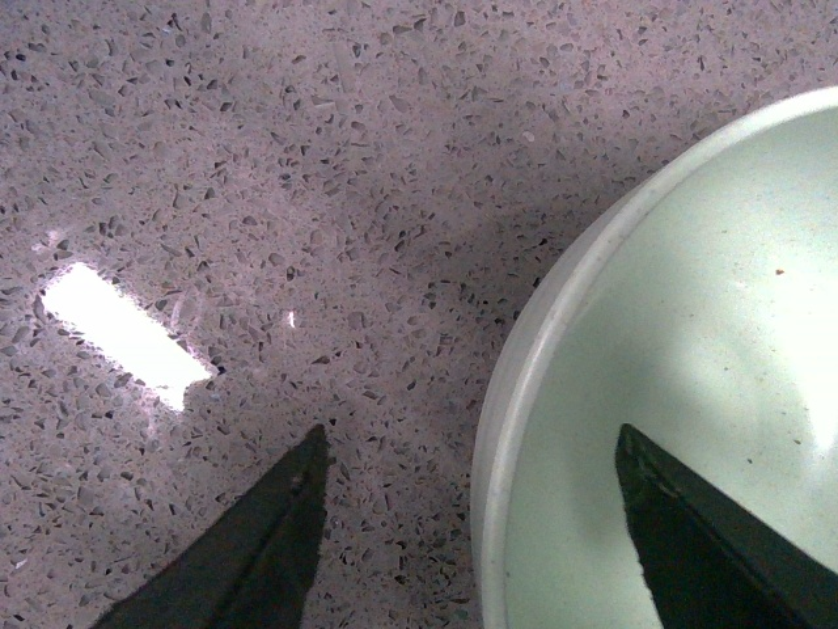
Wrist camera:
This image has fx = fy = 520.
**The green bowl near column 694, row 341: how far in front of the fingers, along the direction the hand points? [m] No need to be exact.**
About 0.03 meters

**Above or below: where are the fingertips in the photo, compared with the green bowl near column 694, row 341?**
Below

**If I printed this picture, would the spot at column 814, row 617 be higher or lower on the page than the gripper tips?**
Lower

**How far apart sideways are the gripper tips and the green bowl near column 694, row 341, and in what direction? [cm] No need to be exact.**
Right: 6 centimeters

